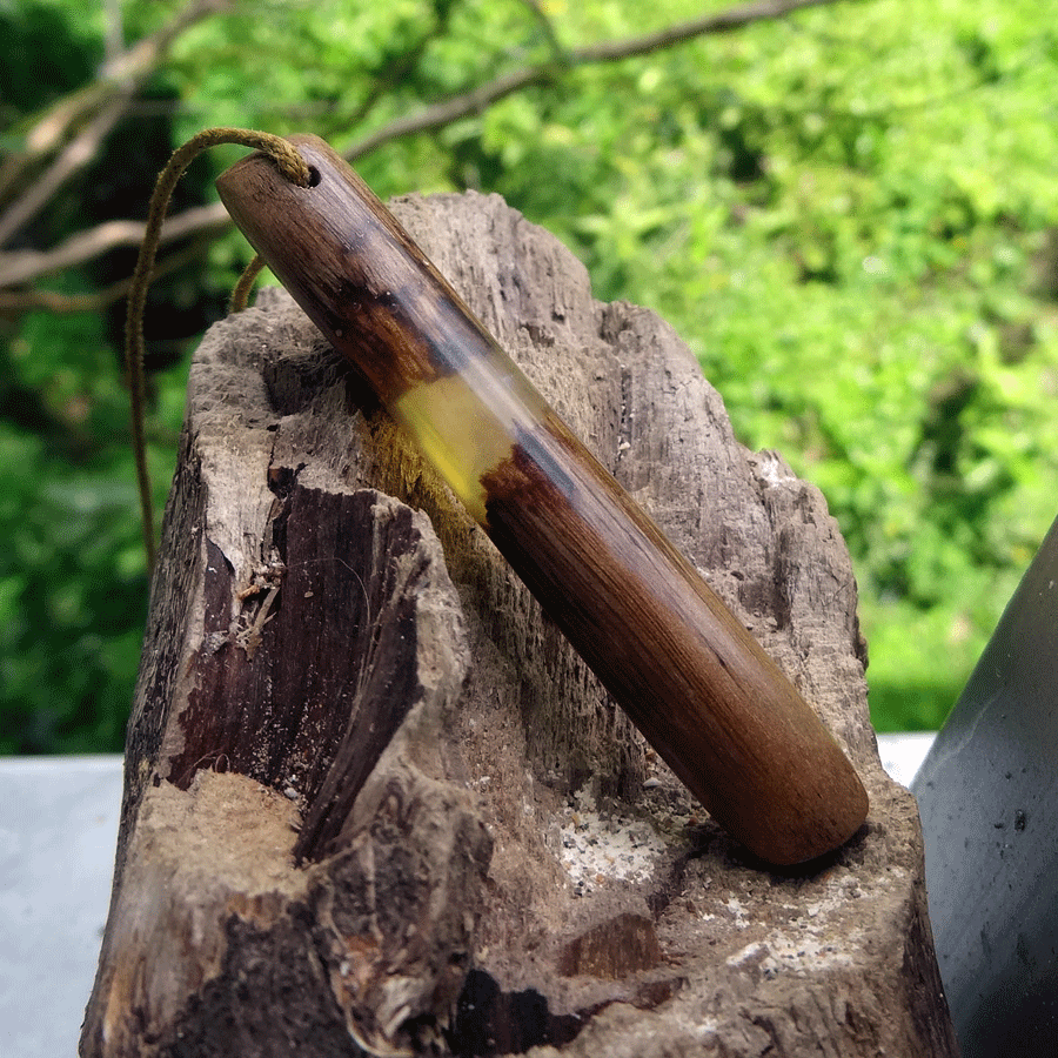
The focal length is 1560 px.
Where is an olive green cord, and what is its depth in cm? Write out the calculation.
Location: (146, 269)
Edge pixels: (149, 569), (230, 128)
Span in the image = √((230 - 149)² + (569 - 128)²) = 448 px
Actual span ≈ 3.3 cm
Distance from the camera = focal length × actual span / span in the image = 1560 × 3.3 / 448 = 11.5 cm
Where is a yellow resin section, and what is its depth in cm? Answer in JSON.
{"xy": [457, 435], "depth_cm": 10.3}
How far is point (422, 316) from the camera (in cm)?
10.5
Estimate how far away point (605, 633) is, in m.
0.102
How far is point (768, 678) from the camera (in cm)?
10.2
